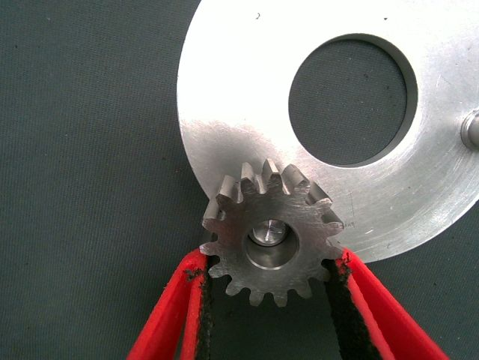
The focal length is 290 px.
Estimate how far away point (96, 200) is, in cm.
12.7
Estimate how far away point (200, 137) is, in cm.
11.4
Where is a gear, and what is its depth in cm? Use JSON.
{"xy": [270, 202], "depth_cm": 7.6}
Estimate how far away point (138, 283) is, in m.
0.136
